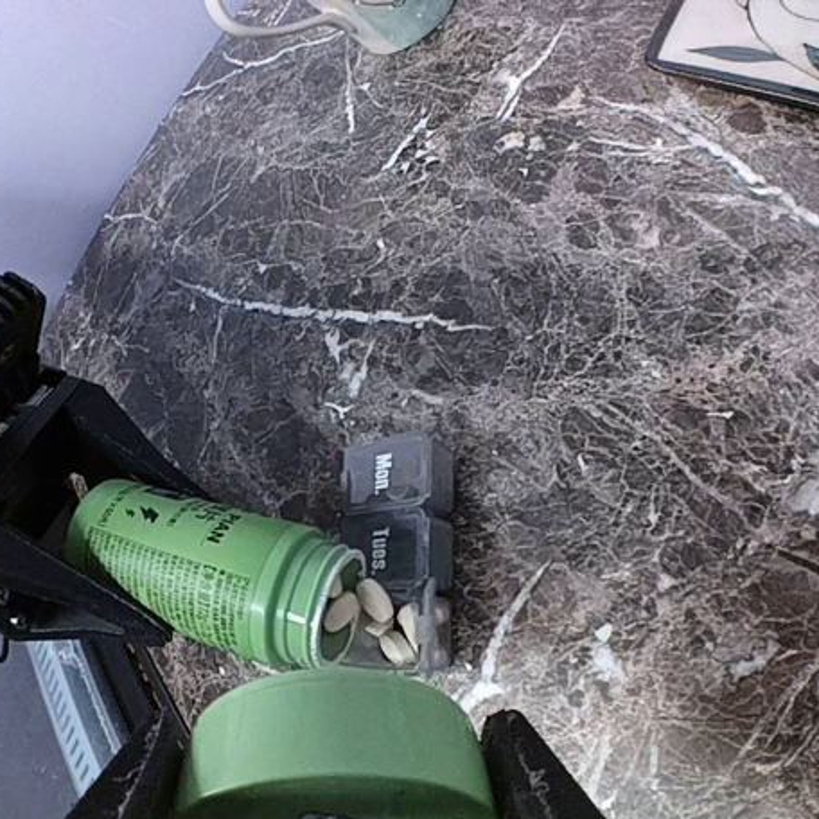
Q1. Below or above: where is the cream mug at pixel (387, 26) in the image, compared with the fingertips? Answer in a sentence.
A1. In the image, the cream mug at pixel (387, 26) is above the fingertips.

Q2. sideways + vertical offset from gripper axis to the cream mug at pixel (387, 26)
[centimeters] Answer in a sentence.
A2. Move the gripper 3.3 centimeters to the right and 17.4 centimeters up.

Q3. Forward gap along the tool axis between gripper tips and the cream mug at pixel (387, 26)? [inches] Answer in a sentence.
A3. The forward distance from the fingertips along the gripper's axis to the cream mug at pixel (387, 26) is 13.2 inches.

